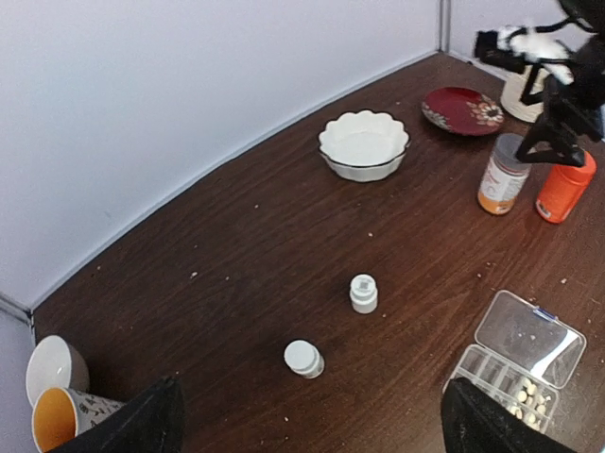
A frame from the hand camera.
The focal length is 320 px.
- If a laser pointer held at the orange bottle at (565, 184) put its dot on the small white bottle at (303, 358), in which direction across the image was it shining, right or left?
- left
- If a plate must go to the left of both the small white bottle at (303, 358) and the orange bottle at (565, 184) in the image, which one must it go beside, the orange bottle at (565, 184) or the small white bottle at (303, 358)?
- the small white bottle
